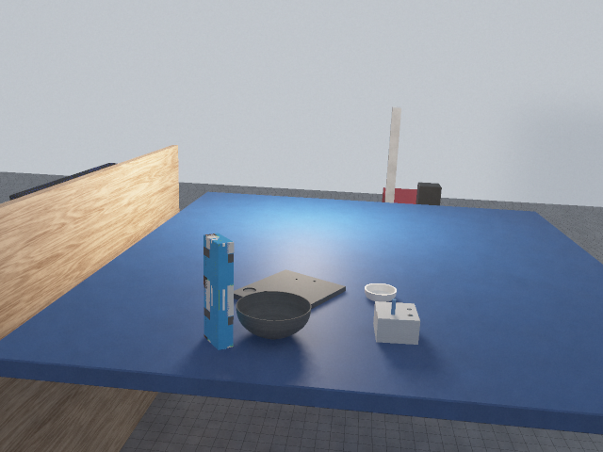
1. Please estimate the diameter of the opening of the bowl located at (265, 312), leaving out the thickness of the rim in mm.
117
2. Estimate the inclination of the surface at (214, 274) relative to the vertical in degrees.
0
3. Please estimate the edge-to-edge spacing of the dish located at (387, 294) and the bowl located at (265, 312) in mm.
173
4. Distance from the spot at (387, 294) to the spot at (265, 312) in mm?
266
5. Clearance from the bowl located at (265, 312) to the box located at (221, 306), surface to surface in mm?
17
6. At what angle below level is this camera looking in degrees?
15
